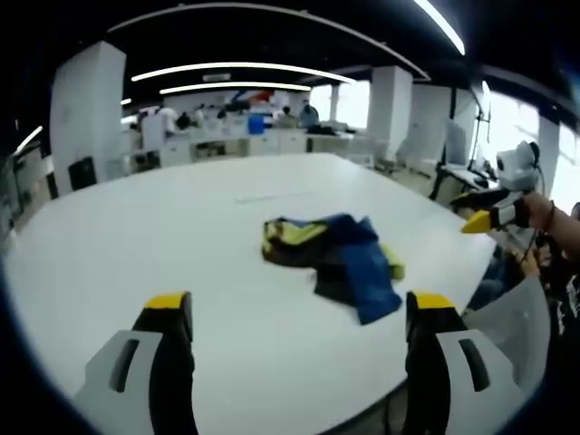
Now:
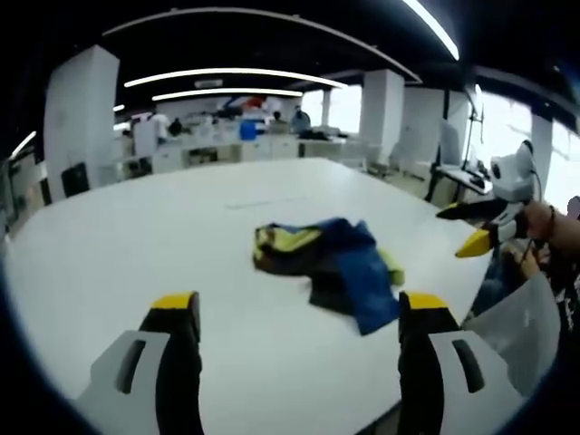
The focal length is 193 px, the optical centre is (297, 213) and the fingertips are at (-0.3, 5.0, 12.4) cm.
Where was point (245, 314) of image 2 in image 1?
[252, 303]
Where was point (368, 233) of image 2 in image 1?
[371, 229]
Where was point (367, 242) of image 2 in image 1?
[370, 237]
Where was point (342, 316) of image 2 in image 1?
[344, 307]
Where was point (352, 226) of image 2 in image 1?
[356, 222]
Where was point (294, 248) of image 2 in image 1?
[302, 242]
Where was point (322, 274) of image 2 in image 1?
[327, 267]
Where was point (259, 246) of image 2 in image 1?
[268, 238]
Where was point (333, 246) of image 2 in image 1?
[337, 240]
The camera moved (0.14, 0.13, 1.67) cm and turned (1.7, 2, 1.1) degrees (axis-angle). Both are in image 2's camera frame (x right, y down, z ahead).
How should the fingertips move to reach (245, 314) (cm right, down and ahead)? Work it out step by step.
In image 1: (252, 303)
Lens distortion: too large to triangulate
Estimated depth ≈ 23.9 cm
Right of the camera ≈ -7.4 cm
Down from the camera ≈ 14.2 cm
Offset = (right, down, depth) − fingertips = (-7.4, 14.2, 23.9) − (-0.3, 5.0, 12.4) = (-7.1, 9.2, 11.5) cm
Between the fingers? no
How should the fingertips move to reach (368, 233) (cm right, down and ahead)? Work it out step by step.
In image 1: (371, 229)
Lens distortion: small
With the camera's turn undone = (371, 229) rotated by (-1.7, -2, -1.1) degrees = (364, 233)
Disparity in x = 364 − 368 = -4 px, too small to triangulate
Estimated depth ≈ 33.4 cm
Right of the camera ≈ 12.9 cm
Down from the camera ≈ 3.7 cm
Offset = (right, down, depth) − fingertips = (12.9, 3.7, 33.4) − (-0.3, 5.0, 12.4) = (13.2, -1.3, 21.0) cm
Between the fingers? no
